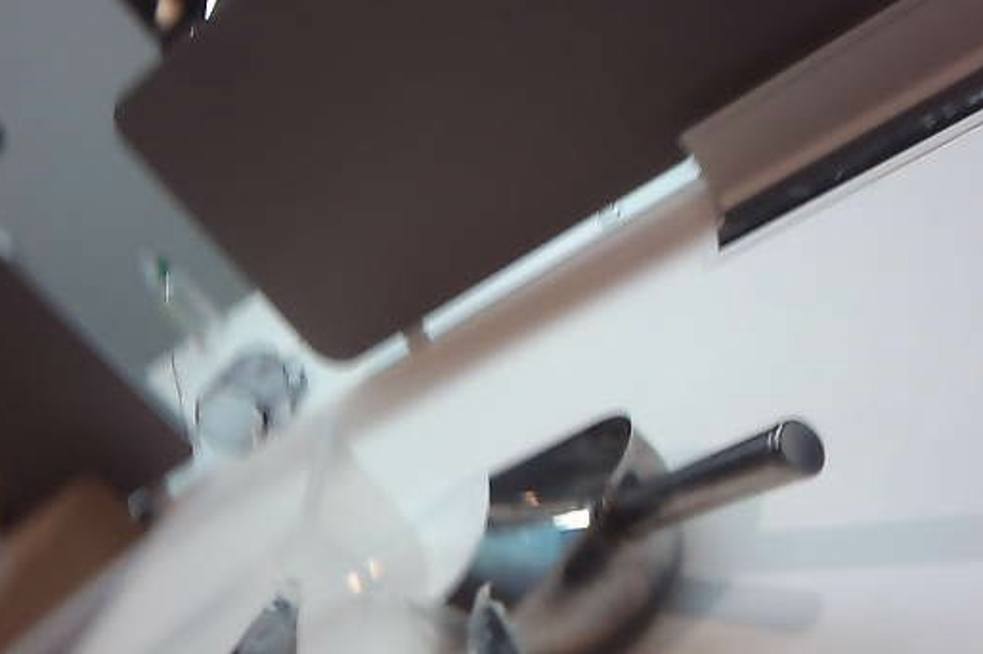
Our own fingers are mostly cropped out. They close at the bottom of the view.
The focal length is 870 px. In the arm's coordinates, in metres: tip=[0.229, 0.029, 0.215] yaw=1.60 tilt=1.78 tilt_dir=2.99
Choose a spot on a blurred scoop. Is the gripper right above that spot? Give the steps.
Blurred scoop: pixel (605, 563)
Where the gripper would land: below the picture
Offset right in the picture ≈ -0.043 m
Offset up in the picture ≈ 0.221 m
Picture right, in the arm's axes = (cos(yaw), sin(yaw)) = (cos(1.60), sin(1.60)) = (-0.029, 1.000)
Picture up, in the arm's axes = (-sin(yaw), cos(yaw)) = (-1.000, -0.029)
Move = offset right × picture right + offset up × picture up = -0.043 × (-0.029, 1.000) + 0.221 × (-1.000, -0.029) = (-0.220, -0.049) m
Target = tip + move = (0.229, 0.029) + (-0.220, -0.049) = (0.009, -0.020) m
Distance to move = √((-0.220)² + (-0.049)²) = 0.225 m
Lined up (within 0.02 m)? 0.225 ≥ 0.02, so no
